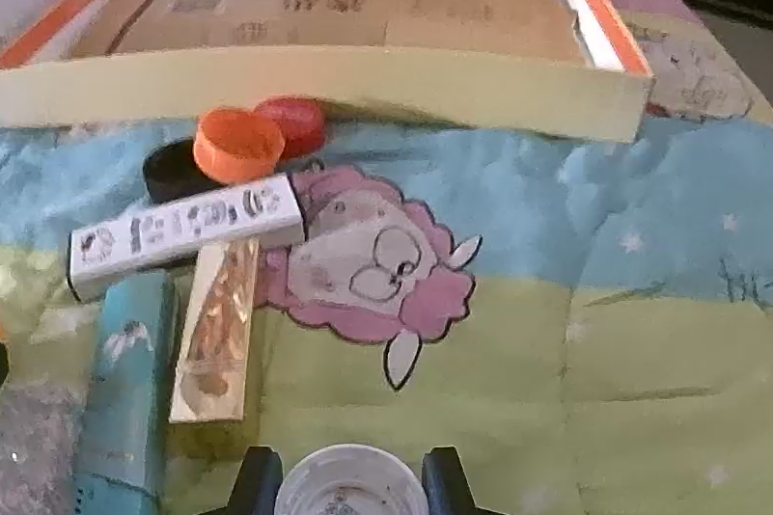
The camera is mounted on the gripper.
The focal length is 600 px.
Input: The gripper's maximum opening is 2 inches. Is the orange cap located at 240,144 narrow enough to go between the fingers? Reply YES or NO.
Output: YES
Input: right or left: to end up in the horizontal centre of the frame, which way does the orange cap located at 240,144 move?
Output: right
